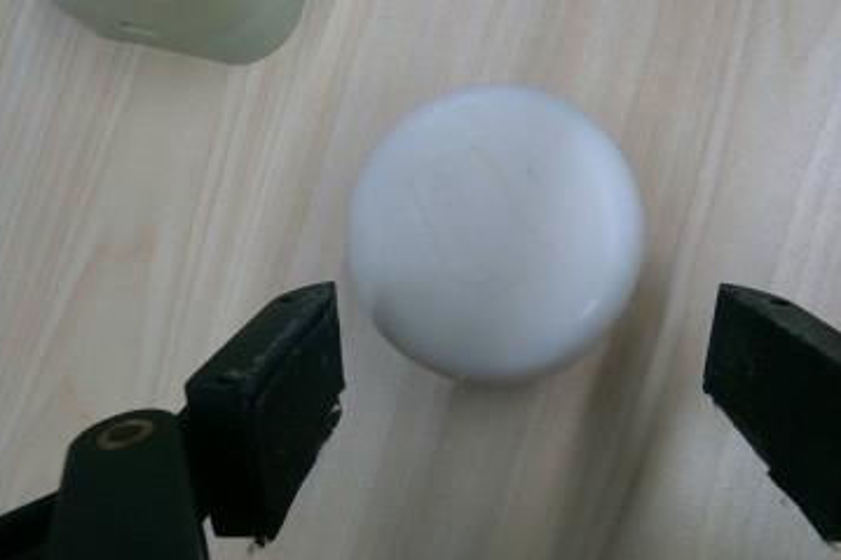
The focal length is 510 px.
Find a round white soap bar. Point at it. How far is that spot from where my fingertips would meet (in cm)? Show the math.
Where the fingertips would meet: pixel (523, 315), depth ≈ 11.4 cm
Round white soap bar: pixel (495, 240), depth ≈ 10.3 cm
Ahead = object depth - fingertip depth = 10.3 - 11.4 = -1.1 cm
Right of the fingertips ≈ -0.7 cm
Down from the fingertips ≈ -1.6 cm
Straight-line distance = √(ahead² + right² + down²) = √((-1.1)² + (-0.7)² + (-1.6)²) = 2.1 cm
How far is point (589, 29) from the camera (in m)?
0.139
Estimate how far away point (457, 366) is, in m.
0.105
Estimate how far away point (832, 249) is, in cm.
12.5
